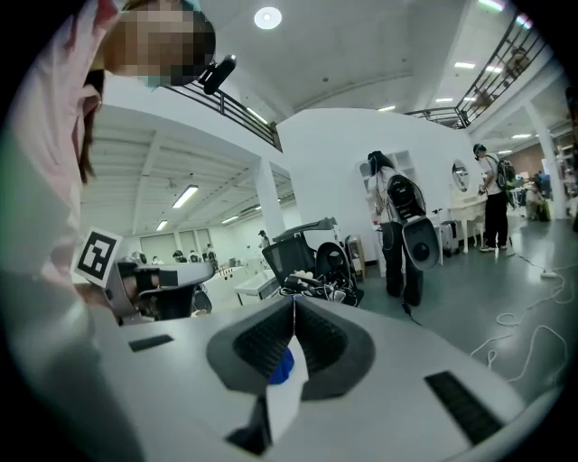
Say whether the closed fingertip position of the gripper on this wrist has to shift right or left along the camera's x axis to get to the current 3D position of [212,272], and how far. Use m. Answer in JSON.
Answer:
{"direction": "left", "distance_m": 0.109}

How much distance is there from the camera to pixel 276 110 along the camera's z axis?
358.3cm

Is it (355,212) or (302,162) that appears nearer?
(355,212)

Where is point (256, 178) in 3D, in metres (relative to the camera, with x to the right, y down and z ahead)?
(-0.644, -0.853, 2.120)

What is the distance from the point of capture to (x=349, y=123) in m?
2.111

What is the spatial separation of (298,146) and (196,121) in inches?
81.22

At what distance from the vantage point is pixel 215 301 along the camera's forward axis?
2.916 m

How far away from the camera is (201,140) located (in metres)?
1.272

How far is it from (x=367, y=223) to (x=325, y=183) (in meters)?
1.059

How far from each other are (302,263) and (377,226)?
4.846ft

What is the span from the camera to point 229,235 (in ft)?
18.197

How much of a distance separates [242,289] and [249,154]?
1.932m

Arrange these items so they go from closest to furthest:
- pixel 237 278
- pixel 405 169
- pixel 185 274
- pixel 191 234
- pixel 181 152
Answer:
pixel 185 274 < pixel 181 152 < pixel 405 169 < pixel 237 278 < pixel 191 234

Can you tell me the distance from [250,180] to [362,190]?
2.408 m

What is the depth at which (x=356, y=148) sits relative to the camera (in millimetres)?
2130

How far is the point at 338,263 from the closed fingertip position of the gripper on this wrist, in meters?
1.118

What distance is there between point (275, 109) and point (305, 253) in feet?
15.584

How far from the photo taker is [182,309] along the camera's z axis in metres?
0.144

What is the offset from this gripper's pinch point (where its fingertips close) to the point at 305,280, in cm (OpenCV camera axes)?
(7.2, 25.2, 68.0)

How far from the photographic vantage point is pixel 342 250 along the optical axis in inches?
38.20

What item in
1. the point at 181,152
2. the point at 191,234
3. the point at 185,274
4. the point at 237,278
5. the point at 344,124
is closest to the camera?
the point at 185,274

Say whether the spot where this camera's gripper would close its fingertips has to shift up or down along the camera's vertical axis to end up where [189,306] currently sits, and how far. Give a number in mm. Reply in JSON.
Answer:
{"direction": "down", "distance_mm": 58}

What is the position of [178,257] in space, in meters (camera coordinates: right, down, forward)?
(-2.088, 0.502, 1.967)

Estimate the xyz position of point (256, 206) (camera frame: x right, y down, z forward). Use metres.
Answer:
(-1.442, -0.892, 5.001)

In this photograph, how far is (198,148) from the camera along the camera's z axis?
1.618m

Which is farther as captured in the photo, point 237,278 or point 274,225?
point 237,278

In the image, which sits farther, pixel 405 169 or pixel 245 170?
pixel 245 170
